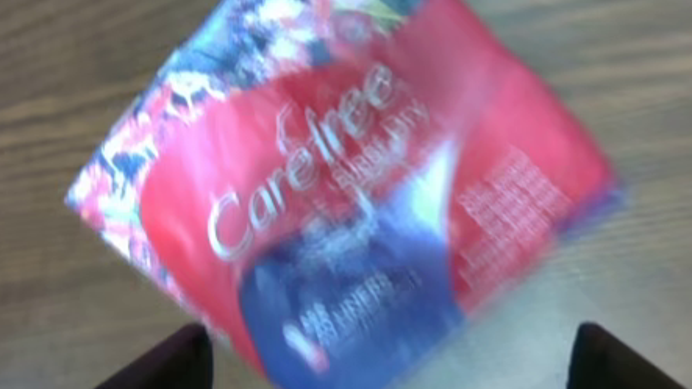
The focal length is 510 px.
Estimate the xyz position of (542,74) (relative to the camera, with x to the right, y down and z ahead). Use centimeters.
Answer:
(7.3, -4.5, 18.3)

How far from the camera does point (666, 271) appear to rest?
0.198 metres

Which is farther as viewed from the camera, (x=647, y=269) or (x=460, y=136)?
(x=647, y=269)

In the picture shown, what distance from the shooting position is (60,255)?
23.1 centimetres

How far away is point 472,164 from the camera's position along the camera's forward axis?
13.8 centimetres

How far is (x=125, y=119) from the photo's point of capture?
0.150 metres

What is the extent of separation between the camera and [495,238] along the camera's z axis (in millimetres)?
144

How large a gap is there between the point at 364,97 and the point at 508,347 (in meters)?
0.139

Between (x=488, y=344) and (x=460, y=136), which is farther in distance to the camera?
(x=488, y=344)

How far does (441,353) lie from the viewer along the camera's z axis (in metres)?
0.221

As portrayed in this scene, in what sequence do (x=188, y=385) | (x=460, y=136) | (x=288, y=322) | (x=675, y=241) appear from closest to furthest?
(x=188, y=385), (x=460, y=136), (x=288, y=322), (x=675, y=241)

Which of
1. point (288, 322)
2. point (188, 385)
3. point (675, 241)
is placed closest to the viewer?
point (188, 385)

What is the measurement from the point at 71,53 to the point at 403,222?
0.152 meters

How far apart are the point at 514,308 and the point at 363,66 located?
13.1 cm

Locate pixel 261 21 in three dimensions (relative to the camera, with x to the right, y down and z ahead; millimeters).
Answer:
(-22, -46, 135)

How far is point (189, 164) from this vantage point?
0.149 m

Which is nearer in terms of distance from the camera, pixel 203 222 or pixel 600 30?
pixel 203 222

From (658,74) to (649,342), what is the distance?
112 mm

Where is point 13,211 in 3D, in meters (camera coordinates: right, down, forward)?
(-0.142, 0.007, 0.227)

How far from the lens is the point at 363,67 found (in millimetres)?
133

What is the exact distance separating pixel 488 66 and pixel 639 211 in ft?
0.347

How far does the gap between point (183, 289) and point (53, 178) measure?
9.9 cm

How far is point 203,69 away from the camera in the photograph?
142mm
